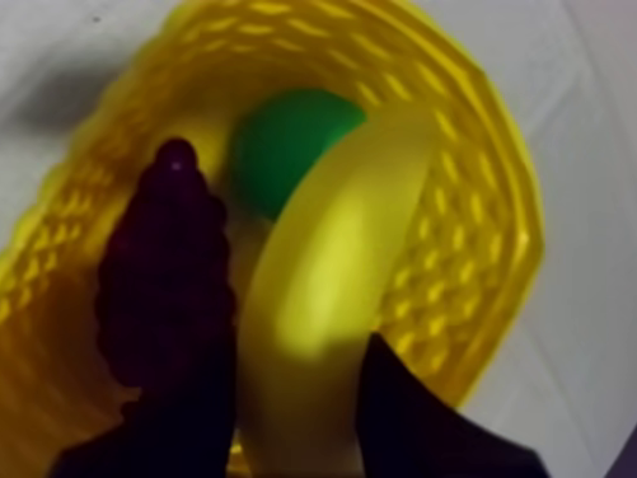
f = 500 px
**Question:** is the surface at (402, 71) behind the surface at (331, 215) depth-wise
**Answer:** yes

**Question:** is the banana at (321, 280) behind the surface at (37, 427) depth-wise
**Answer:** no

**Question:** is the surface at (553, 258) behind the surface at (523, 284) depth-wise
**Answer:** yes

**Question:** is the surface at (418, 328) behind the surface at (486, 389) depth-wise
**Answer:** no

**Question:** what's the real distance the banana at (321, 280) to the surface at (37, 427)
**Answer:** Approximately 12.3 centimetres.

